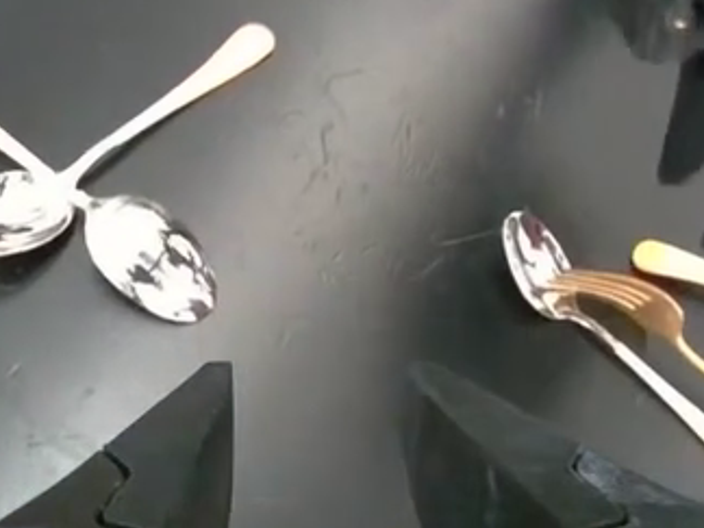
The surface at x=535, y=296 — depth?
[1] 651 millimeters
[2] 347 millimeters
[2]
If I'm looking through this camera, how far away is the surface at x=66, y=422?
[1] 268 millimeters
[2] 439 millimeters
[1]
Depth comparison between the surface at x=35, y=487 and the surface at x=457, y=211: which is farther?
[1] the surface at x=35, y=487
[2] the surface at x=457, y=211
[2]
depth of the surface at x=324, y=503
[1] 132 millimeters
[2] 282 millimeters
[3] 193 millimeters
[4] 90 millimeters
[2]
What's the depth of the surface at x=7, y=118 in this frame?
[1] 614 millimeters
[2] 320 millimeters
[2]
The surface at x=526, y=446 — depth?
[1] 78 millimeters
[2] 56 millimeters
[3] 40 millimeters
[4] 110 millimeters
[1]
